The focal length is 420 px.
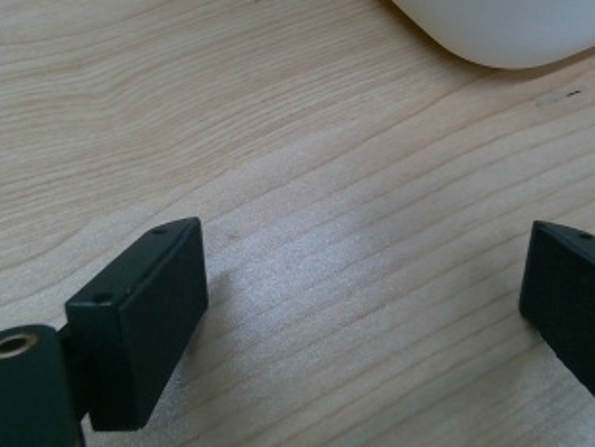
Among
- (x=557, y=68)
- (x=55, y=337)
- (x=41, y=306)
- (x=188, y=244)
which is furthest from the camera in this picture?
(x=557, y=68)

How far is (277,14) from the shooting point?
0.509ft

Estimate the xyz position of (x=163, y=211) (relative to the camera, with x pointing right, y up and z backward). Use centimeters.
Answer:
(-3.7, 0.3, -12.0)

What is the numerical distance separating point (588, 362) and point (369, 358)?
4.5cm

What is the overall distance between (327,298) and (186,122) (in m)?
0.072

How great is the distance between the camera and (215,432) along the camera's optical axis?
0.307 feet

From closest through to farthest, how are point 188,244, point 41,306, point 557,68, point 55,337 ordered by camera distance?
point 55,337
point 188,244
point 41,306
point 557,68

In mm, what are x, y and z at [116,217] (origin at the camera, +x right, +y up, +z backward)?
(-50, 2, -119)

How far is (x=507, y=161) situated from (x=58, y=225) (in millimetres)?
129

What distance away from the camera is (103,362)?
6.6cm

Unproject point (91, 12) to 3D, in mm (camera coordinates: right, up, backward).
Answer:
(-76, 78, -160)

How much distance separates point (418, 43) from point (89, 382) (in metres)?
0.140

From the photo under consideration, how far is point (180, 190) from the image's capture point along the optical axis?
0.122 metres

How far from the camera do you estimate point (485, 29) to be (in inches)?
4.77

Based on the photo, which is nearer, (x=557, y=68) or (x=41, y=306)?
(x=41, y=306)

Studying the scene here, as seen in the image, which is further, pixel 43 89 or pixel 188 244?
pixel 43 89

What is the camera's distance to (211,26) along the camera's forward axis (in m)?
0.154

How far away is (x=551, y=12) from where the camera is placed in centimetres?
11.3

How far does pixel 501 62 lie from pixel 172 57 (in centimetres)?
10.9

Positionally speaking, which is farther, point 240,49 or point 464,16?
point 240,49

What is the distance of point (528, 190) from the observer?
0.381 feet

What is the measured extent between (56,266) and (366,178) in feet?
0.284

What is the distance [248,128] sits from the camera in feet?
0.431
